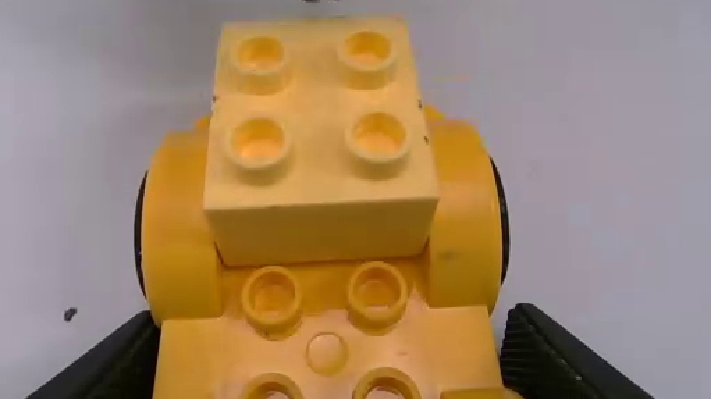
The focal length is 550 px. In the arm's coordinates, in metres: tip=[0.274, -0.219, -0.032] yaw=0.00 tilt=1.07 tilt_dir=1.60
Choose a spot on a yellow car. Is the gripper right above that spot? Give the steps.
Yellow car: pixel (326, 323)
Where the gripper would land: (337, 338)
Gap right in the image: about -0.001 m
Gap up in the image: about -0.001 m
Image right, in the arm's axes = (cos(yaw), sin(yaw)) = (cos(0.00), sin(0.00)) = (1.000, 0.000)
Image up, in the arm's axes = (-sin(yaw), cos(yaw)) = (0.000, 1.000)
Move = gap right * image right + gap up * image up = -0.001 * (1.000, 0.000) + (-0.001) * (0.000, 1.000) = (-0.001, -0.001) m
Target = tip + move = (0.274, -0.219) + (-0.001, -0.001) = (0.273, -0.220) m
Distance to move = sqrt((-0.001)^2 + (-0.001)^2) = 0.001 m
Lined up (within 0.02 m)? 0.001 < 0.02, so yes
